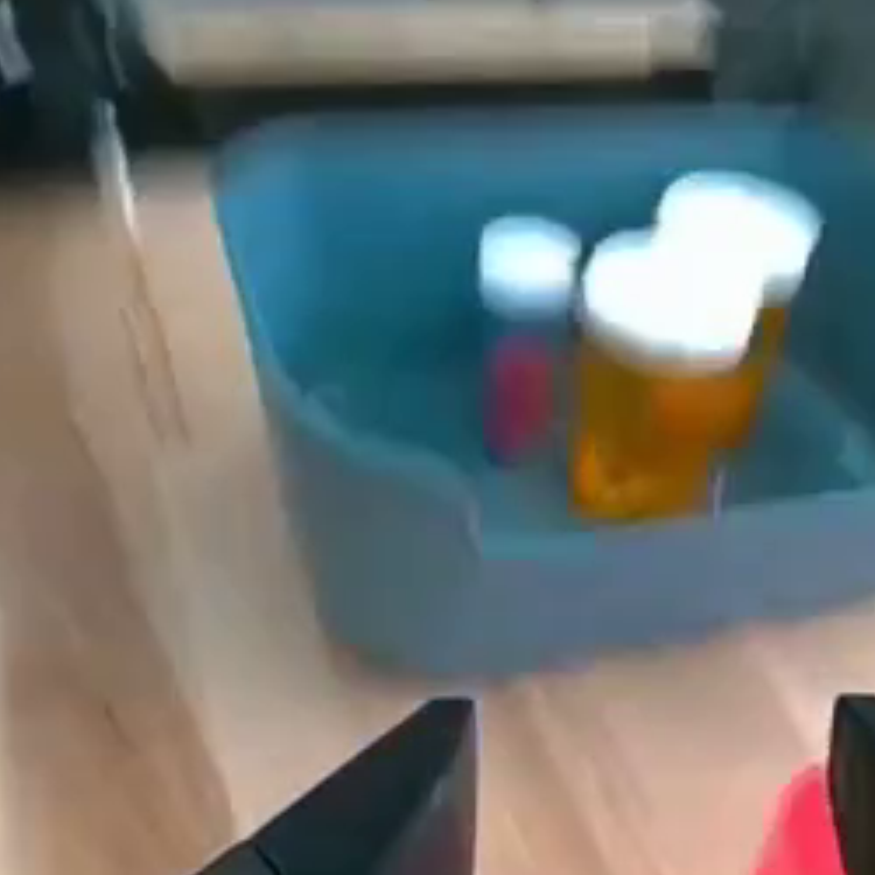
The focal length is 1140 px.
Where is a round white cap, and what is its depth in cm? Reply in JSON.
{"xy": [526, 246], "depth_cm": 30.6}
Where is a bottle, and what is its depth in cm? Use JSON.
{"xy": [666, 313], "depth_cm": 29.0}
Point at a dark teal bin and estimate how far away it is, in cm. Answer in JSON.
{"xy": [474, 582], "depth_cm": 24.1}
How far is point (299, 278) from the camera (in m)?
0.319
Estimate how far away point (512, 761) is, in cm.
26.4
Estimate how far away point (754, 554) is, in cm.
26.8
